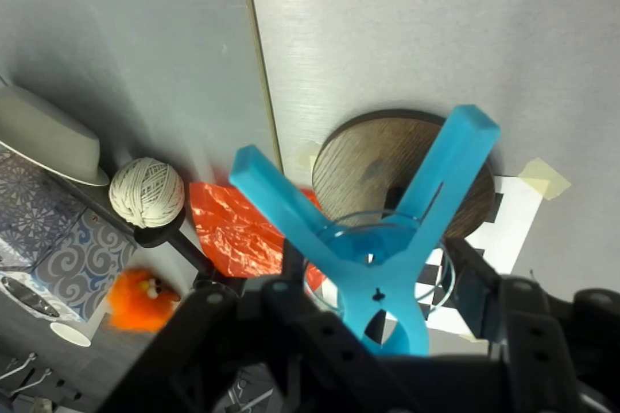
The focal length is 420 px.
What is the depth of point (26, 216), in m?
0.478
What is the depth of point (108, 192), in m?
0.489
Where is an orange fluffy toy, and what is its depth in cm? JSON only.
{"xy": [142, 299], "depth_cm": 67.4}
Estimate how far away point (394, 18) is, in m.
0.305
